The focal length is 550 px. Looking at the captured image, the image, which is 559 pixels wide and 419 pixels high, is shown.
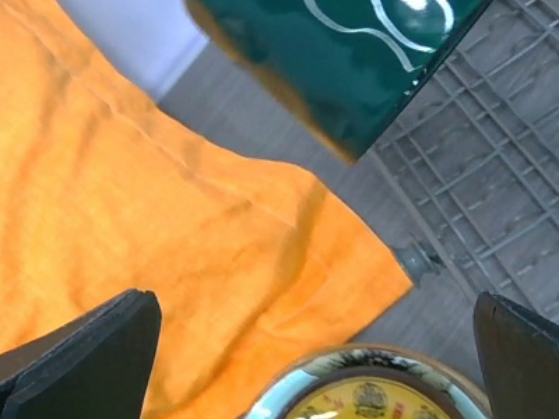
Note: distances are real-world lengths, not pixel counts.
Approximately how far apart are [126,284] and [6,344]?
0.081 m

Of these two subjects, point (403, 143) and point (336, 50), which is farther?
point (403, 143)

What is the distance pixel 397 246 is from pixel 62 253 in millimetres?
228

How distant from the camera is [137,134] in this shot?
422mm

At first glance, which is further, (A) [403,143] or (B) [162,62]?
(B) [162,62]

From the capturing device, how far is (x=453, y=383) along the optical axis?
0.310 metres

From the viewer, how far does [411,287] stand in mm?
379

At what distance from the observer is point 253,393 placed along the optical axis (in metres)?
0.407

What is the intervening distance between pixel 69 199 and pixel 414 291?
0.241 meters

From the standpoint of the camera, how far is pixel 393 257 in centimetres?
39.1

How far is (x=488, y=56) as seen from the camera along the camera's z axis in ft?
1.364

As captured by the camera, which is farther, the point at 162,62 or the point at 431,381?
the point at 162,62

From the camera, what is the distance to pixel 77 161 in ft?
1.271

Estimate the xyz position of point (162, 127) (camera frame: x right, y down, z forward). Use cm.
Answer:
(-9.1, -6.4, 44.4)

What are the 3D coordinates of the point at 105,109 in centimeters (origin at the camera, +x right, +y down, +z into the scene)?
(-12.9, -7.4, 42.7)

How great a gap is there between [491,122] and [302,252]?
170 millimetres

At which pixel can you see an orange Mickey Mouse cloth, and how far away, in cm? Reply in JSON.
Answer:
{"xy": [90, 210], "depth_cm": 37.3}

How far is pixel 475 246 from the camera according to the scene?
0.368 m
